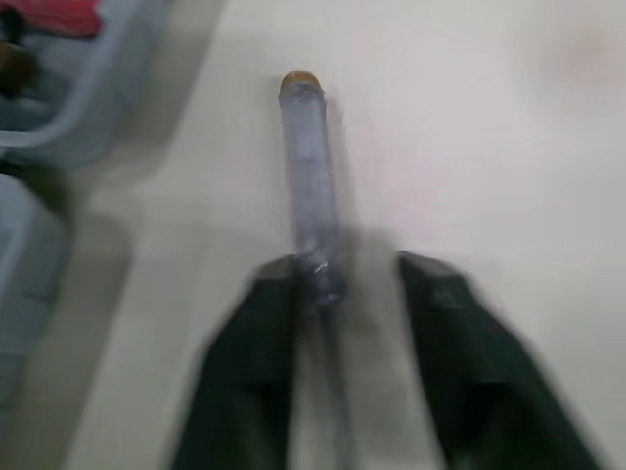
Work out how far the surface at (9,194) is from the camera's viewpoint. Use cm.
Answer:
The depth is 9.3 centimeters.
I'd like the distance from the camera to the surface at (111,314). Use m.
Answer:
Maybe 0.101 meters.
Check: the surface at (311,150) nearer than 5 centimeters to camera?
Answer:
No
